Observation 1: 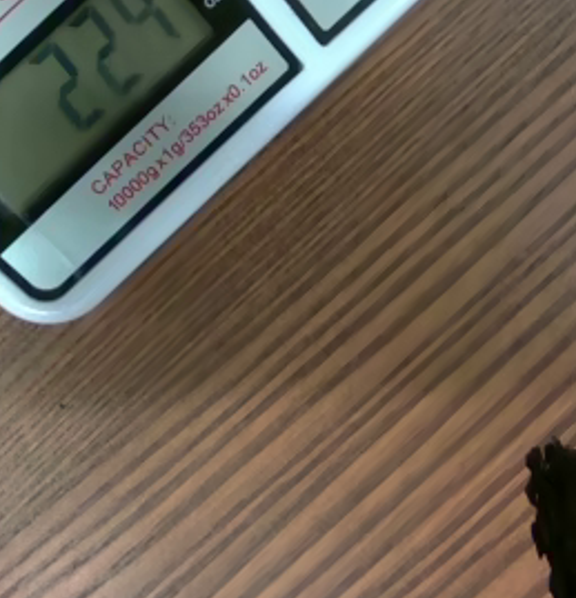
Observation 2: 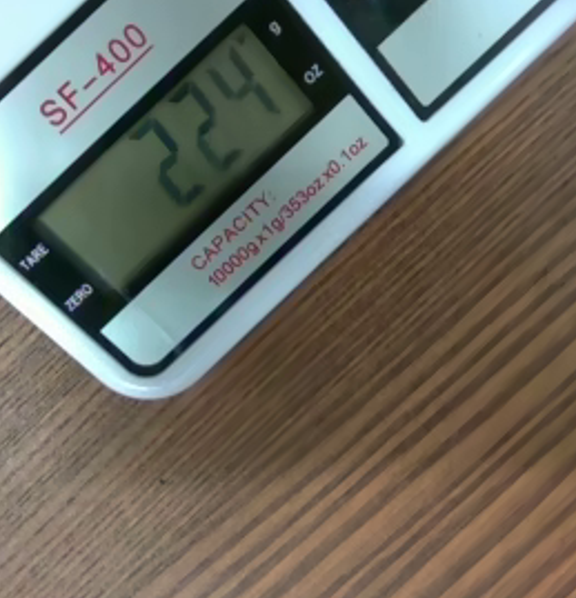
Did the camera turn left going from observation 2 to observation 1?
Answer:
no
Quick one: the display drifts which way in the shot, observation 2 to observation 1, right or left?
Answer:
left
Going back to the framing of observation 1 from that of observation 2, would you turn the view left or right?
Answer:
right
